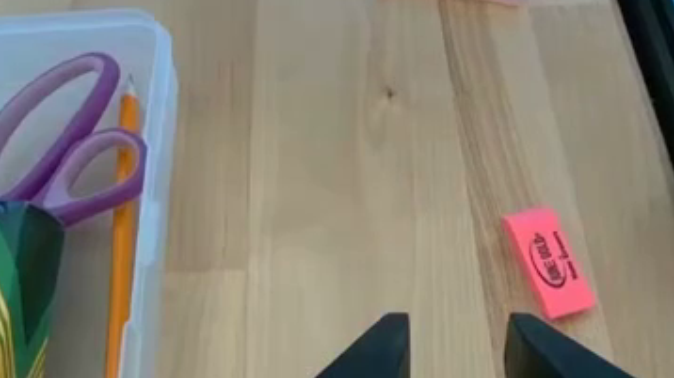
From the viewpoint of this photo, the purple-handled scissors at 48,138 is 28.3 centimetres away.
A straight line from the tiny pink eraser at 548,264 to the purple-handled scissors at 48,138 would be 22.2 centimetres long.
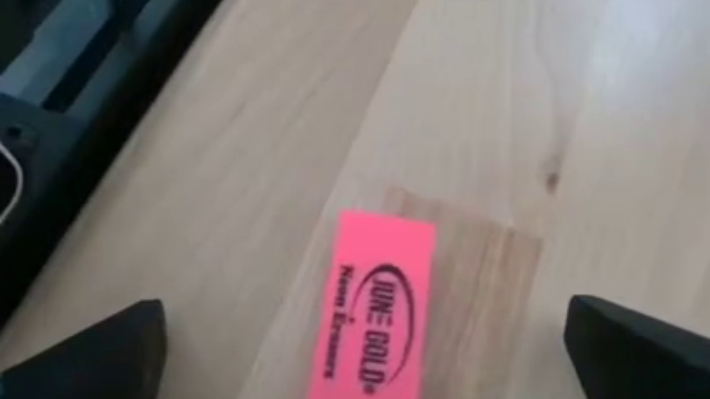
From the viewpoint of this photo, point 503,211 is 12.7 centimetres away.
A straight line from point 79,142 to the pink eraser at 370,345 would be 7.8 centimetres long.
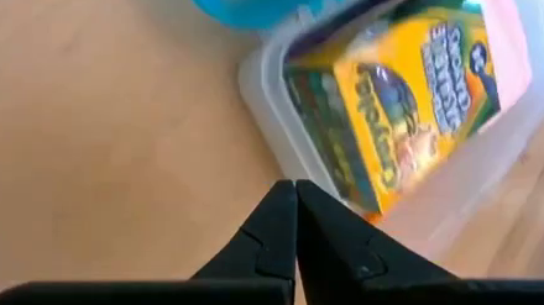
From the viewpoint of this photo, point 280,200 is 9.0 centimetres away.
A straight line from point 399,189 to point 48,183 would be 14.2 centimetres long.
